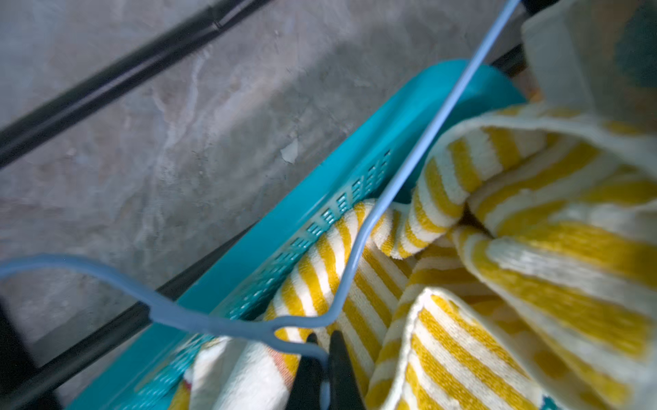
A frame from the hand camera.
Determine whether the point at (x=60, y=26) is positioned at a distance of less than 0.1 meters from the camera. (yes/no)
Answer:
No
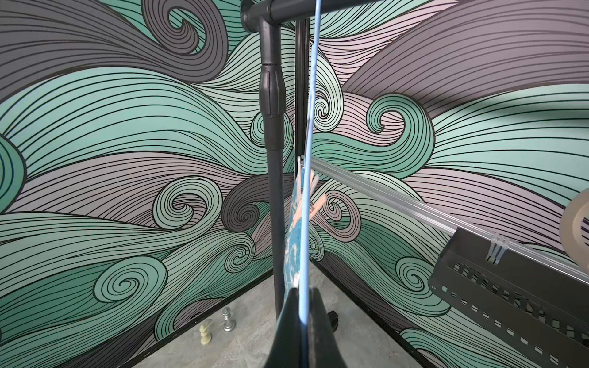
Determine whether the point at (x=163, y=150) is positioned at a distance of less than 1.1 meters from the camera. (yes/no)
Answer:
Yes
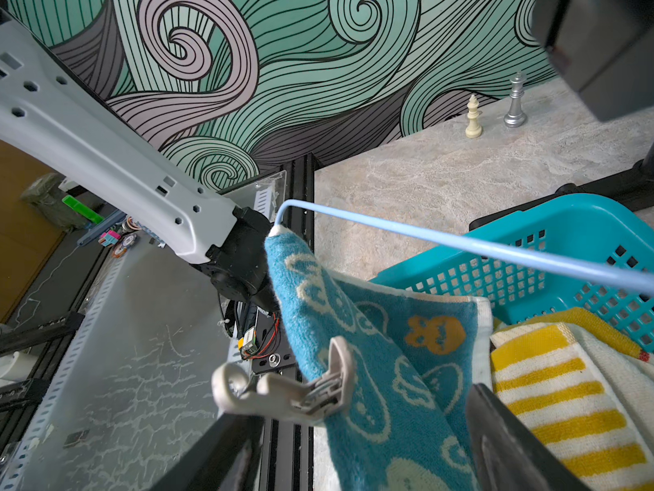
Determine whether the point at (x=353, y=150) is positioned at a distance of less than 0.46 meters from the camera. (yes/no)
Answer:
No
